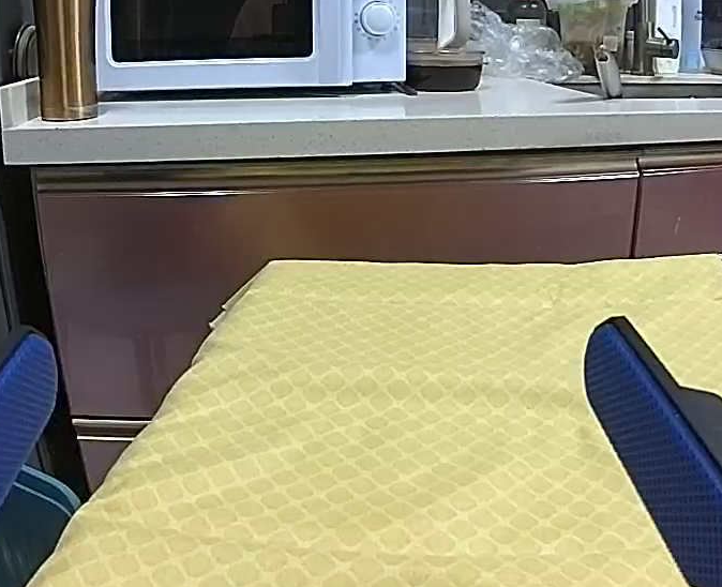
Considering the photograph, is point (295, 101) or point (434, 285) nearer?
point (434, 285)

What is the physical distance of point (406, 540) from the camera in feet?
0.816

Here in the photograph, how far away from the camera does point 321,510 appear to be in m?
0.265

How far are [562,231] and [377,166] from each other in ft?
0.803

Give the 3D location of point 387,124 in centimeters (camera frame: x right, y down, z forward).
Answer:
(2.9, -17.9, 69.2)

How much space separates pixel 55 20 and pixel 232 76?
262 mm

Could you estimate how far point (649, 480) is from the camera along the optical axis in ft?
0.304

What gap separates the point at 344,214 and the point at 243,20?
31.4cm

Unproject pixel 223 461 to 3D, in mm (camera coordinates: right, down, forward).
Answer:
(-60, 78, 291)

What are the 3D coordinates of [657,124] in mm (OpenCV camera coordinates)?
(372, -192, 748)

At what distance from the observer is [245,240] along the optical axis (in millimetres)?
717

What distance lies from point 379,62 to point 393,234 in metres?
0.278

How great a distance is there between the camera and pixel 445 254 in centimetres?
76.2

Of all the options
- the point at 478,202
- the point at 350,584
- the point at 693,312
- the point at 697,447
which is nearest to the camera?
the point at 697,447

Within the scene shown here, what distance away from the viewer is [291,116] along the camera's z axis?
69.7cm

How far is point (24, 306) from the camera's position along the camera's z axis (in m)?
0.728

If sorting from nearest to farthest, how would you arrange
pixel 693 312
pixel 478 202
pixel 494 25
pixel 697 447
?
pixel 697 447
pixel 693 312
pixel 478 202
pixel 494 25

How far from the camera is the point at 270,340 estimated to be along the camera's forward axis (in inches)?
15.77

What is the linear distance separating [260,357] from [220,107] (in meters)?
0.467

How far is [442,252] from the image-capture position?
761 millimetres

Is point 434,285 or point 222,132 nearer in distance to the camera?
point 434,285

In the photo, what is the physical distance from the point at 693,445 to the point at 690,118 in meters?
0.805

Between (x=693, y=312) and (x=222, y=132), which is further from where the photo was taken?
(x=222, y=132)
